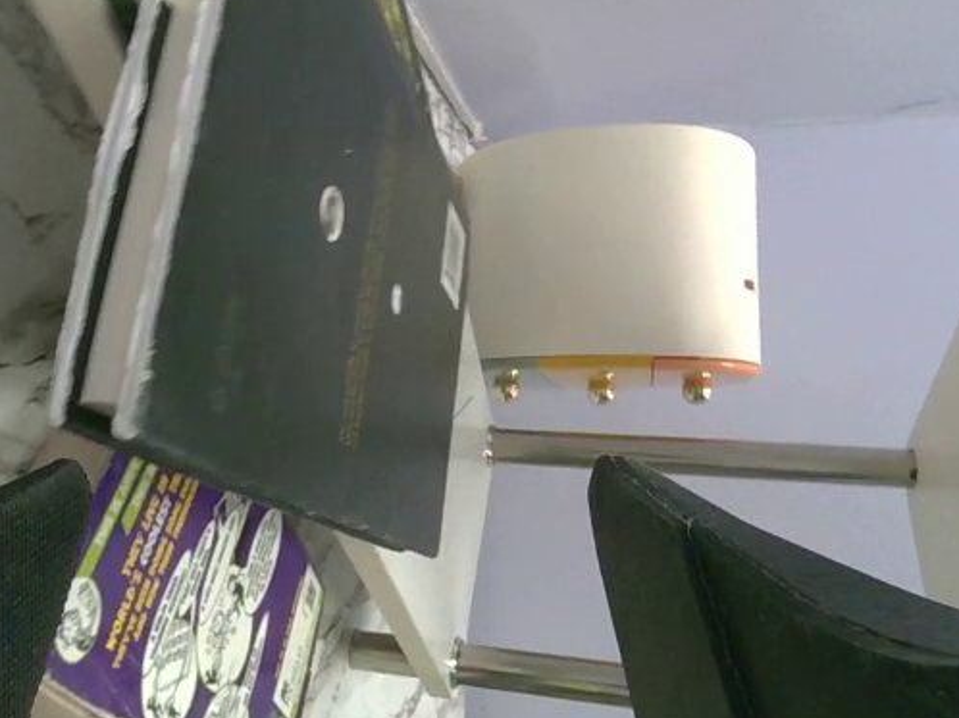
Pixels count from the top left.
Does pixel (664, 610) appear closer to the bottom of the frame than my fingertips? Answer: Yes.
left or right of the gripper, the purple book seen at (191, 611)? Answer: Hmm, left.
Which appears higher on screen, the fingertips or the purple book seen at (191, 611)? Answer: The fingertips are higher in the picture.
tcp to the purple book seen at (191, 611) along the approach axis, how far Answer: Looks like 4.1 cm.
